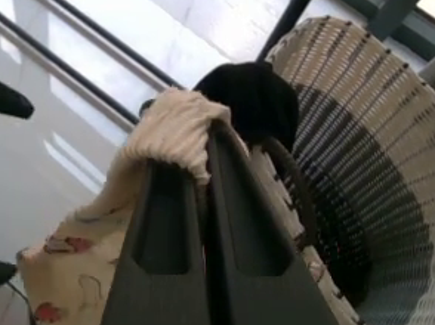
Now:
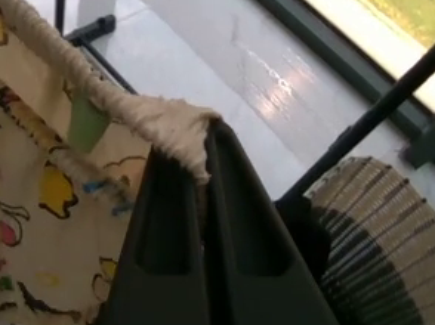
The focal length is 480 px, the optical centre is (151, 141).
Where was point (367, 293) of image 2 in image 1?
[345, 164]
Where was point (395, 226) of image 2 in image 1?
[363, 88]
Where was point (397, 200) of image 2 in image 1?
[361, 58]
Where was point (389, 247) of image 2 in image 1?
[360, 111]
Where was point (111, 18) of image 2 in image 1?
out of view
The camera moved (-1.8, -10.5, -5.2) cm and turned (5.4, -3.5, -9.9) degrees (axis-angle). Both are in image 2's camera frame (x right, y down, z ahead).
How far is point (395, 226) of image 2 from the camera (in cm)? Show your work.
Match in image 1: (363, 88)
Lens distortion: small
Corrected for the turn = (363, 88) rotated by (-5.4, 3.5, 9.9) degrees = (401, 173)
Parallax in y = 173 - 226 = -53 px
Pixels from centre = 173 - 141 = 32 px
Depth = (focal length * move down - pixels from centre * move ahead) / parallax = (480 * (-10.5) - 32 * (-5.2)) / (-53) = (-5040 - (-166.4)) / (-53) = -4873.6 / (-53) = 92.0 cm
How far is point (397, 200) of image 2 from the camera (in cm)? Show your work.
Match in image 1: (361, 58)
Lens distortion: small
Corrected for the turn = (361, 58) rotated by (-5.4, 3.5, 9.9) degrees = (402, 143)
Parallax in y = 143 - 200 = -57 px
Pixels from centre = 143 - 141 = 2 px
Depth = (focal length * move down - pixels from centre * move ahead) / parallax = (480 * (-10.5) - 2 * (-5.2)) / (-57) = (-5040 - (-10.4)) / (-57) = -5029.6 / (-57) = 88.2 cm
